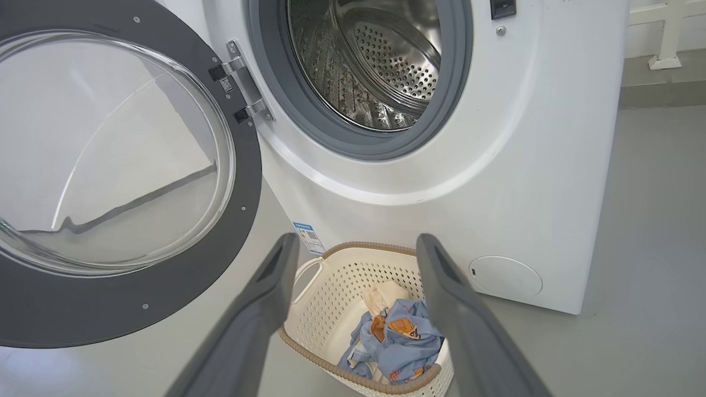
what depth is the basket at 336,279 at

21.1in.

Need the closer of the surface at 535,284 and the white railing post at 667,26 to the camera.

The surface at 535,284.

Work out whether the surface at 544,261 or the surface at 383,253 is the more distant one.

The surface at 383,253.

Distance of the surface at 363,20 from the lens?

24.2in.

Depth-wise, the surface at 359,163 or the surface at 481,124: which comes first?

The surface at 481,124.

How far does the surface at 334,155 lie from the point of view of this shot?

19.3in.

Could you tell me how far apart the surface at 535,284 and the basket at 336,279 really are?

12.1in.

